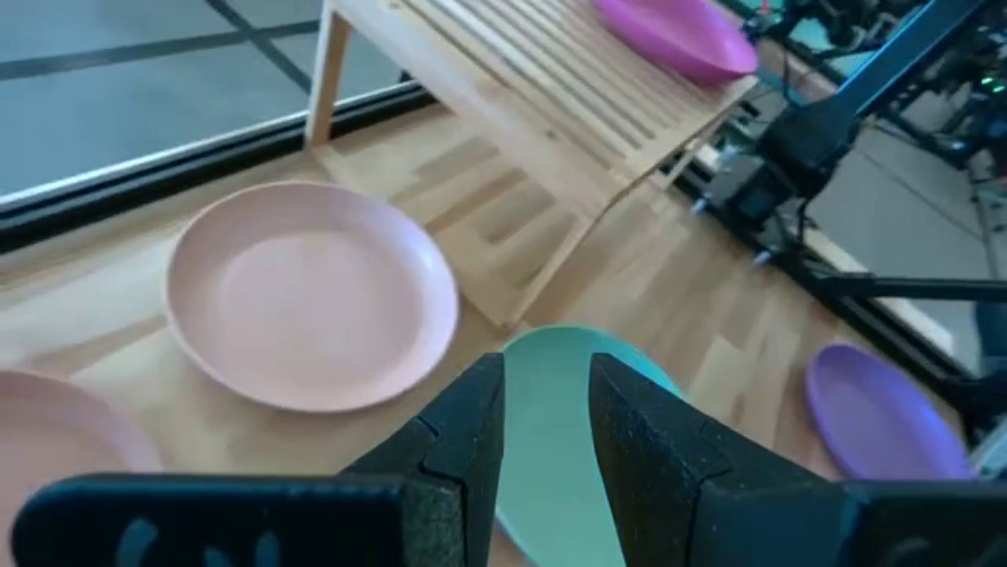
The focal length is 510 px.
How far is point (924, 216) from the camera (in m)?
3.625
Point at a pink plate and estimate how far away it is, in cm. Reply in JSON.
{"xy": [312, 293], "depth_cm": 37.9}
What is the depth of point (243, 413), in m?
0.312
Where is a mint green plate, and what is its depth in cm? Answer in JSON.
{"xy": [554, 517], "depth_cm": 34.6}
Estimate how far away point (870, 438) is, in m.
0.535
